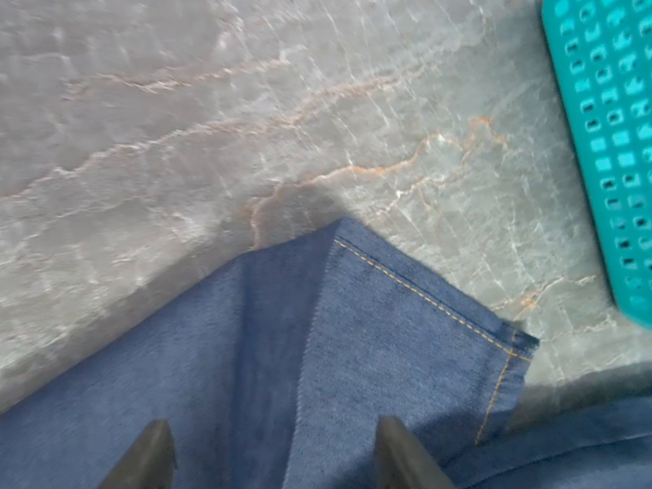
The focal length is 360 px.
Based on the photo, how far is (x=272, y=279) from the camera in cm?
17.1

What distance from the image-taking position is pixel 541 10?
0.25 m

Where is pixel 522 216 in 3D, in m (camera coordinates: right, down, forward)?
(0.113, -0.016, 0.237)

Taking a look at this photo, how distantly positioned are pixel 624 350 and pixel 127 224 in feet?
0.99

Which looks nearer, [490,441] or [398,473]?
[398,473]

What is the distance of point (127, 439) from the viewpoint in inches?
6.03

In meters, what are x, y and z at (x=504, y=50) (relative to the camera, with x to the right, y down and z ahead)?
(0.105, -0.110, 0.238)

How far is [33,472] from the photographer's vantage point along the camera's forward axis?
0.14m

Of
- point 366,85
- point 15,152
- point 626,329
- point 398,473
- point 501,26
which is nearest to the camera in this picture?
point 398,473

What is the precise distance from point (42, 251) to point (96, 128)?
0.201ft

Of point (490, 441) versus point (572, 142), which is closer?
point (490, 441)

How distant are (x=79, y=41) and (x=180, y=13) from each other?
0.05 m

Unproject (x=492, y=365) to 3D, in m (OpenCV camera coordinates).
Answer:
(0.090, 0.063, 0.223)

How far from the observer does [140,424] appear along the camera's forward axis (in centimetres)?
15.5

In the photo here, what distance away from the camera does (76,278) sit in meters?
0.16

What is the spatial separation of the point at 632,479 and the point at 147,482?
24.9cm

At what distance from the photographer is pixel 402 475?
81mm

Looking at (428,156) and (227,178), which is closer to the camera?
(227,178)

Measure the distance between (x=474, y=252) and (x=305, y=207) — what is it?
0.337ft

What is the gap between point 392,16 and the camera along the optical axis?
0.21 metres

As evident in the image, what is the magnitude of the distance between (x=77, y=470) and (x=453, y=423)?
191 mm

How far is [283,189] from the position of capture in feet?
0.63

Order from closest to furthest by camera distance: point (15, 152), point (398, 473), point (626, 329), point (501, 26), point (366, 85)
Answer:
point (398, 473) < point (15, 152) < point (366, 85) < point (501, 26) < point (626, 329)
